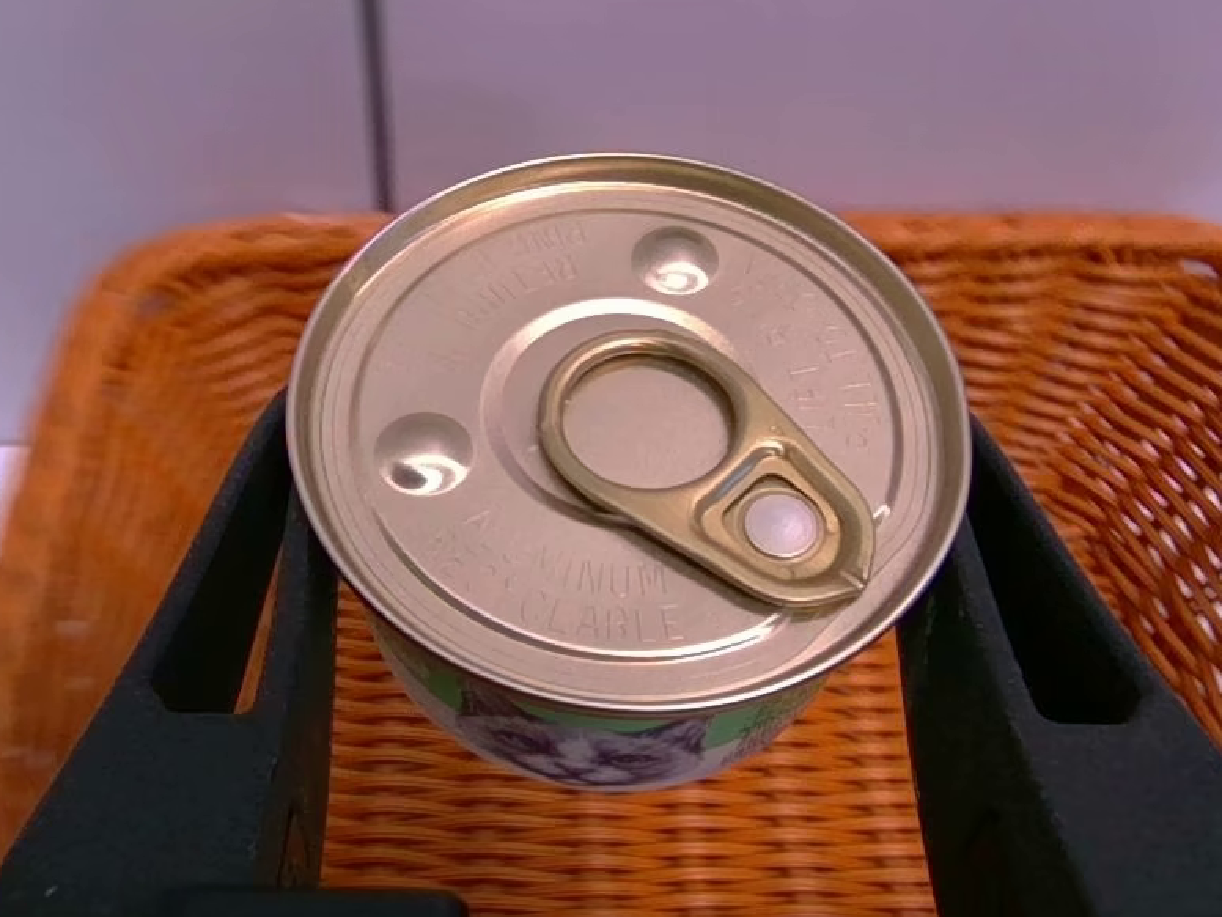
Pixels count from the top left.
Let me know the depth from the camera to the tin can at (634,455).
0.101 m

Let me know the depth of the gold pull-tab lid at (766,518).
0.097 m

